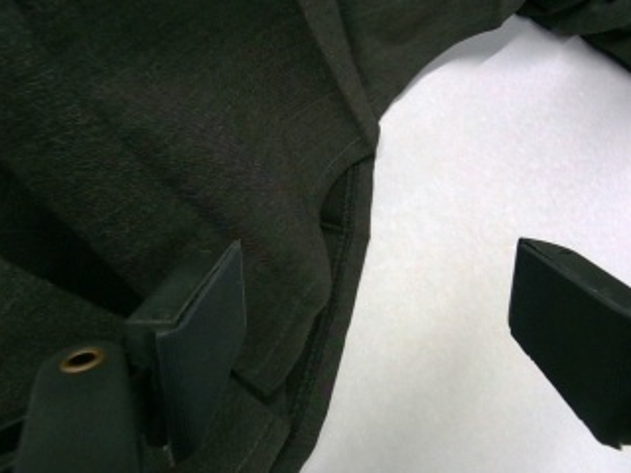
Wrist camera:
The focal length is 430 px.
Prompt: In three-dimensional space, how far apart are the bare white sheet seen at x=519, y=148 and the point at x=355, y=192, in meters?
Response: Just about 0.116 meters.

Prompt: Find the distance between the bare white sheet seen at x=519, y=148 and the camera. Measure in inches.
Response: About 9.7 inches.

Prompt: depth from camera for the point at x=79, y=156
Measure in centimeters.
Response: It's roughly 9.7 centimeters from the lens.

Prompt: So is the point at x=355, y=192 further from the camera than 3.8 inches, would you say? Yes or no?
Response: Yes

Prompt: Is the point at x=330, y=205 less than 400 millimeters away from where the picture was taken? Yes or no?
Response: Yes

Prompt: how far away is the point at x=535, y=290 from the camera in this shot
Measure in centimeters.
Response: Around 8.8 centimeters.

